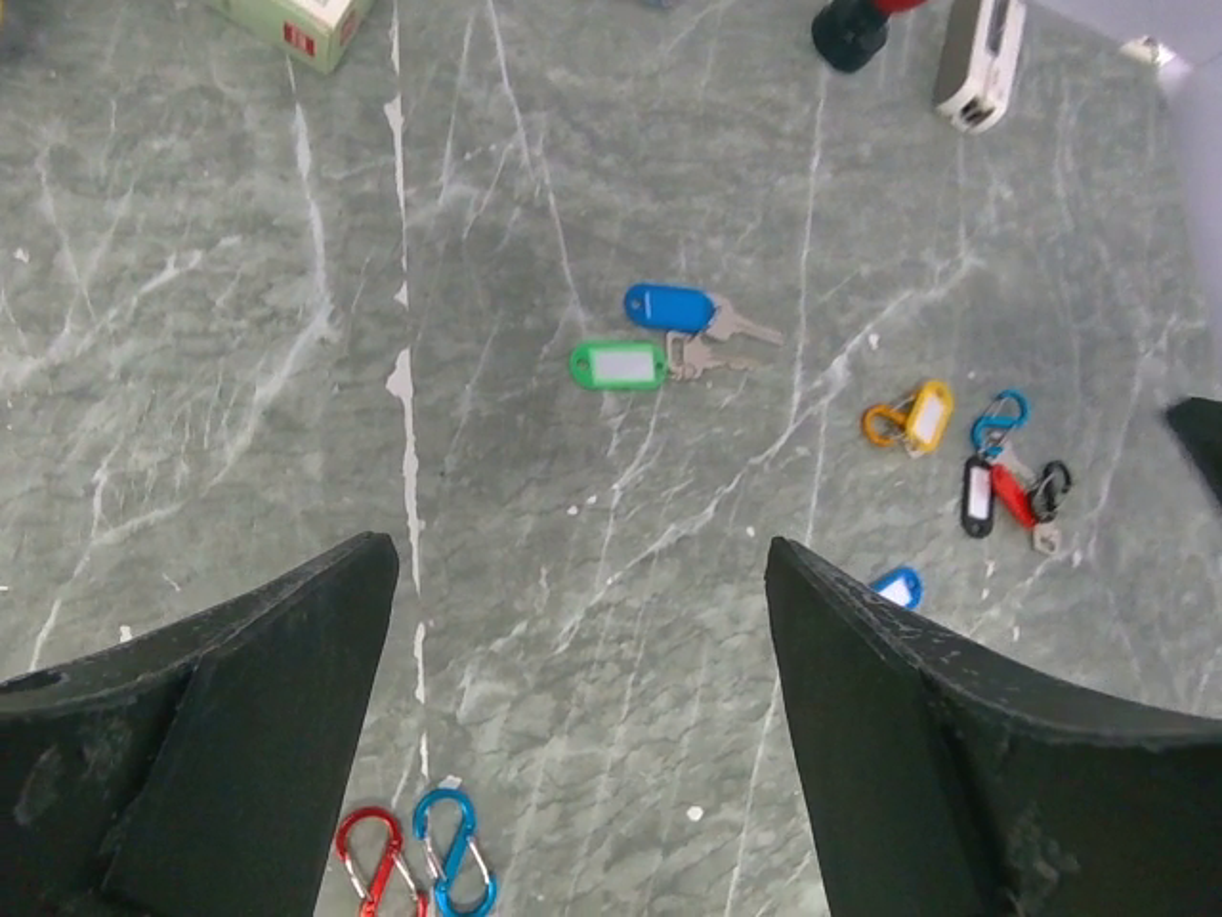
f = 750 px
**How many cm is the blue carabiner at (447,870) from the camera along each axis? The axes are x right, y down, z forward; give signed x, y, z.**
(-6.2, 15.6, 28.4)

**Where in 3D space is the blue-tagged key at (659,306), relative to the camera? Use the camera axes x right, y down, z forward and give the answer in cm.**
(2.4, -7.6, 36.1)

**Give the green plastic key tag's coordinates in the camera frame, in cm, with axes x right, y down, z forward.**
(-0.4, -4.6, 34.7)

